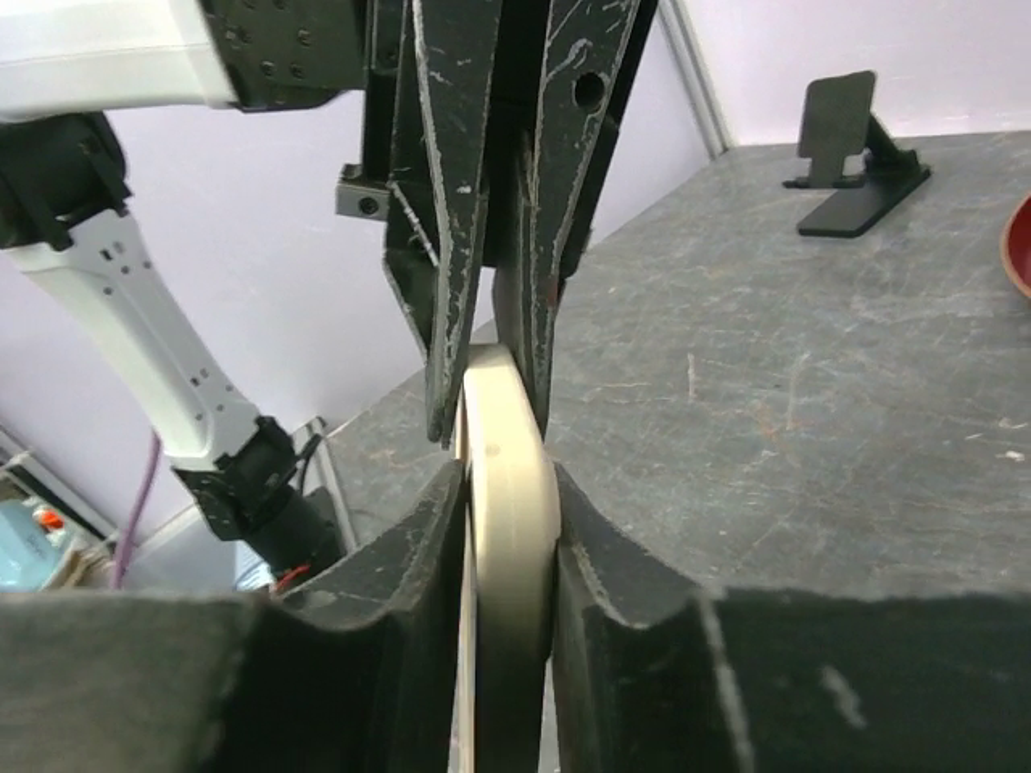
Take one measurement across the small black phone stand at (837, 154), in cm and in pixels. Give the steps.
True size ≈ 13.0 cm
Endpoints: (805, 99), (876, 221)
Size in pixels = √((876 - 805)² + (221 - 99)²) = 141 px
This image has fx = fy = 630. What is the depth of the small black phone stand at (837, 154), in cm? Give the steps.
Depth = focal length × true size / size in pixels = 630 × 13.0 / 141 = 58.1 cm
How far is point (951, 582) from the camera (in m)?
0.295
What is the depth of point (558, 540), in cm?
9.7
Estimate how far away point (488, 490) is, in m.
0.097
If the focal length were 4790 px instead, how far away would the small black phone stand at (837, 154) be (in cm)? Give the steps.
Depth = focal length × true size / size in pixels = 4790 × 13.0 / 141 = 441.6 cm
